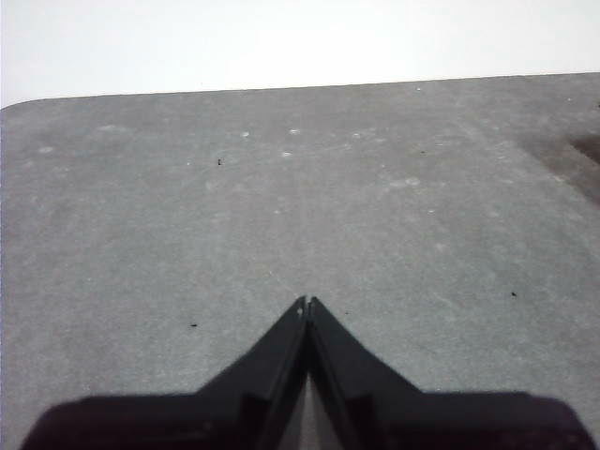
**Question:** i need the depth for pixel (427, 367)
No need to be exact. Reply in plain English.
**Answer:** Somewhere near 25 centimetres.

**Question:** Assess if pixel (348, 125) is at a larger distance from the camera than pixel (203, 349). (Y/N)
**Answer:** Y

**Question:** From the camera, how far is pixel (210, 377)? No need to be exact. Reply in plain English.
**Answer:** Around 24 centimetres.

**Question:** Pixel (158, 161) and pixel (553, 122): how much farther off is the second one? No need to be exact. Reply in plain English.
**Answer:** That's about 8 centimetres.

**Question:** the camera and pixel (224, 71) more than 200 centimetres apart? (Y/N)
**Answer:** N

